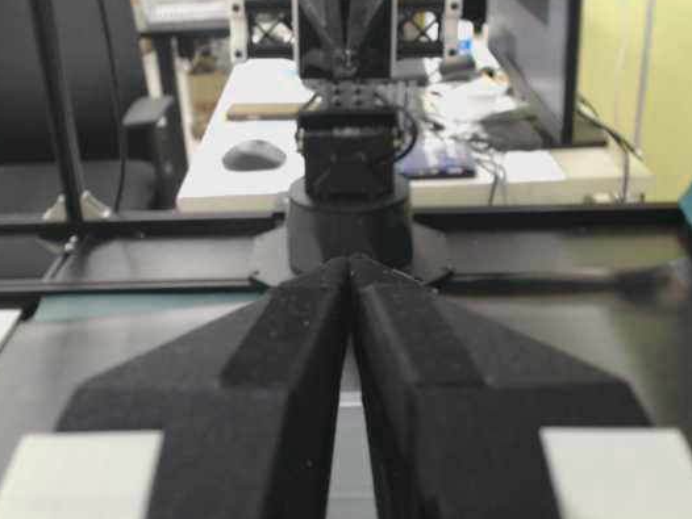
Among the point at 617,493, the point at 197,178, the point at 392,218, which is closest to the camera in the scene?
the point at 617,493

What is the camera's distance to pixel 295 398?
9.2 centimetres

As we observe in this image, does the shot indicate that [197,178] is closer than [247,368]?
No

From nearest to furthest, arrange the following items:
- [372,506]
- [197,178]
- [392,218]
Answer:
1. [372,506]
2. [392,218]
3. [197,178]

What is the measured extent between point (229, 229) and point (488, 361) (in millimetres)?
761

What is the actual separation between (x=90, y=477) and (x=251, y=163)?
3.445 ft

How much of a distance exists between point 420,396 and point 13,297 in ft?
2.323

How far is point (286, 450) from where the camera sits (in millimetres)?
87

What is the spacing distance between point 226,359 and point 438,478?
0.030m

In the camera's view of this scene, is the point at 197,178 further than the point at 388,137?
Yes

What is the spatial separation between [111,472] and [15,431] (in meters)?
0.547

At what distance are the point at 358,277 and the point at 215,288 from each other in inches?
24.02

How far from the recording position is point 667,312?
695 mm

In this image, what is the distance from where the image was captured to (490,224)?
2.755 ft

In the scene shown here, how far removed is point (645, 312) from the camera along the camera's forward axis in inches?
27.38

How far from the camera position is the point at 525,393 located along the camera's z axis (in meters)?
0.084

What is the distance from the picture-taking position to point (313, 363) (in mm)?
104

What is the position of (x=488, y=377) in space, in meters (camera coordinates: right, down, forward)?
(0.015, 0.012, 0.089)

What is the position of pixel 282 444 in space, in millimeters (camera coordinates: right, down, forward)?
(-6, 18, 83)

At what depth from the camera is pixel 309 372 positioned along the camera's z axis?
3.92 inches

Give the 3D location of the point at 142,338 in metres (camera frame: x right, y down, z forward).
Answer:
(-0.159, 0.062, 0.669)

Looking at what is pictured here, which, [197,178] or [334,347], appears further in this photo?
[197,178]

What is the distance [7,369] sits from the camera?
0.636 m
